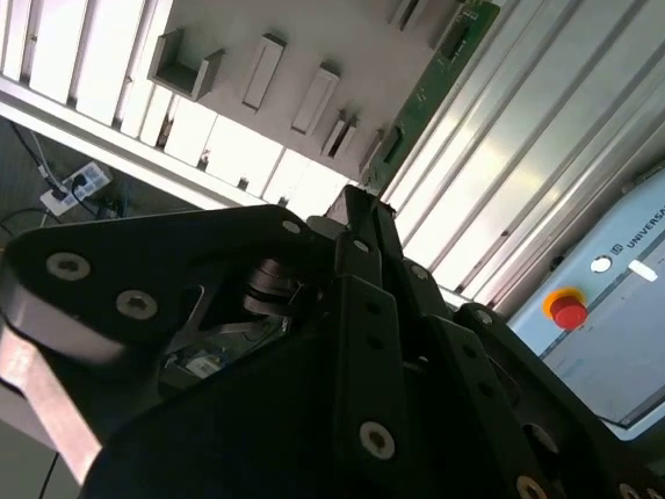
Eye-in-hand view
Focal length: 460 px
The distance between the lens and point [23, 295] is 65 millimeters.
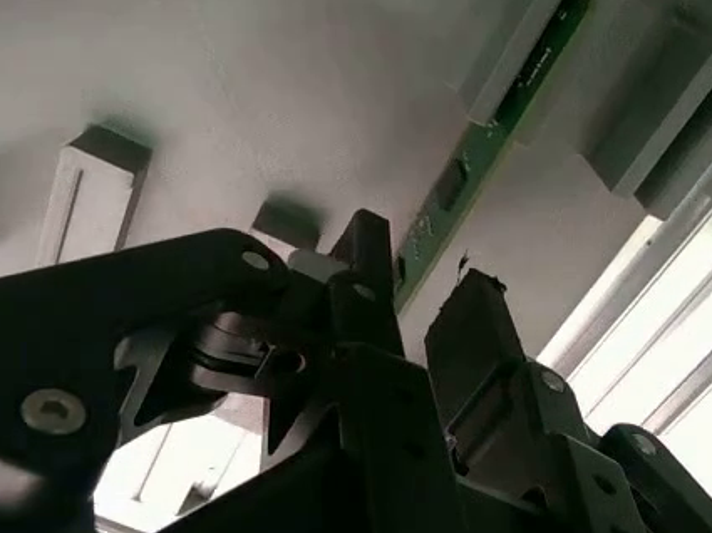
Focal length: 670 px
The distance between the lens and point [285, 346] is 105 millimeters.
